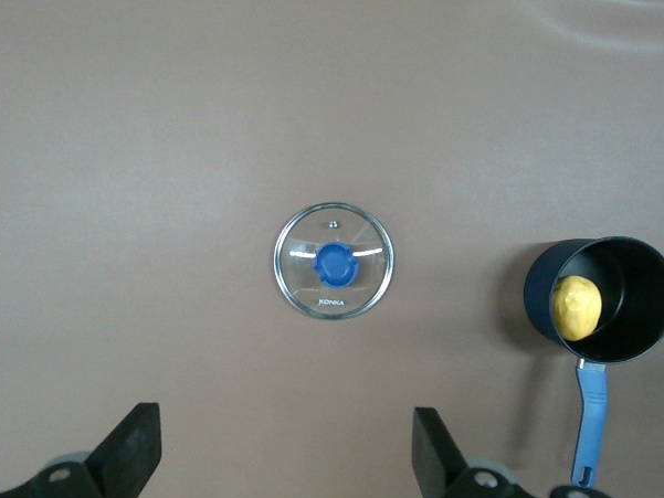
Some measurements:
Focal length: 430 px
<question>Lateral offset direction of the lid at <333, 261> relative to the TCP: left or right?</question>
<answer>Right</answer>
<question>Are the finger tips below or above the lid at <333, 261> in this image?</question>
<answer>Below</answer>
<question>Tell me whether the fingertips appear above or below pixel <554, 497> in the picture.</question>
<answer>Above</answer>
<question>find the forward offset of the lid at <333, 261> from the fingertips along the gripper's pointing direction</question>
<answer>40.9 centimeters</answer>
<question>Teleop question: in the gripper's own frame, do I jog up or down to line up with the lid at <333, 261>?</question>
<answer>Up</answer>
